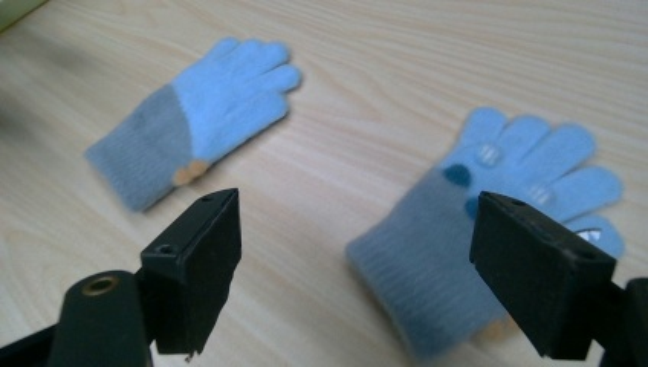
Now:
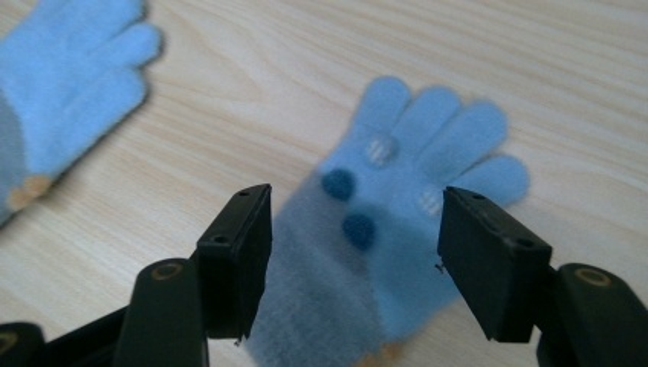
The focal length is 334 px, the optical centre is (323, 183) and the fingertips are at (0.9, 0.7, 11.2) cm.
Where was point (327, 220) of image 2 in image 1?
[451, 203]
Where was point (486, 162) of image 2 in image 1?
[581, 170]
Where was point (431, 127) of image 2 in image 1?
[529, 141]
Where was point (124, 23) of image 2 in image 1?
[274, 64]
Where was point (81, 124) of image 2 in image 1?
[237, 127]
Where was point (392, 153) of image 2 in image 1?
[499, 157]
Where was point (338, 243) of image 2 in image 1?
[460, 221]
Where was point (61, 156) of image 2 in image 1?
[219, 148]
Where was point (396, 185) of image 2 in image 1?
[506, 181]
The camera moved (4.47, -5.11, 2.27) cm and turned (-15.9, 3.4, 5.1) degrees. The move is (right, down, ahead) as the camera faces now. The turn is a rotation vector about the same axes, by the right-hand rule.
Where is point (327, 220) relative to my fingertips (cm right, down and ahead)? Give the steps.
Match in image 1: (451, 203)
Lens distortion: small
Without the rotation = (451, 203) rotated by (15.9, -3.4, -5.1) degrees = (429, 99)
Disparity in y = 99 - 220 = -121 px
Pixels from centre = 99 - 183 = -84 px
Depth = (focal length * move down - pixels from centre * move ahead) / disparity = (334 * (-5.11) - (-84) * 2.27) / (-121) = (-1706.74 - (-190.68)) / (-121) = -1516.06 / (-121) = 12.5 cm
Right of the camera = (x - centre x) * depth / focal length = (327 - 323) * 12.5 / 334 = 0.1 cm
Down from the camera = (y - centre y) * depth / focal length = (220 - 183) * 12.5 / 334 = 1.4 cm
Offset = (right, down, depth) - fingertips = (0.1, 1.4, 12.5) - (0.9, 0.7, 11.2) = (-0.8, 0.7, 1.3) cm
Would the fingertips close on that exact spot? maybe
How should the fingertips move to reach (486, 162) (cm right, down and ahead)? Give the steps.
Match in image 1: (581, 170)
Lens distortion: small
Without the rotation = (581, 170) rotated by (15.9, -3.4, -5.1) degrees = (558, 53)
Disparity in y = 53 - 162 = -109 px
Pixels from centre = 53 - 183 = -130 px
Depth = (focal length * move down - pixels from centre * move ahead) / disparity = (334 * (-5.11) - (-130) * 2.27) / (-109) = (-1706.74 - (-295.1)) / (-109) = -1411.64 / (-109) = 13.0 cm
Right of the camera = (x - centre x) * depth / focal length = (486 - 323) * 13.0 / 334 = 6.3 cm
Down from the camera = (y - centre y) * depth / focal length = (162 - 183) * 13.0 / 334 = -0.8 cm
Offset = (right, down, depth) - fingertips = (6.3, -0.8, 13.0) - (0.9, 0.7, 11.2) = (5.4, -1.5, 1.8) cm
Would the fingertips close on that exact spot? no
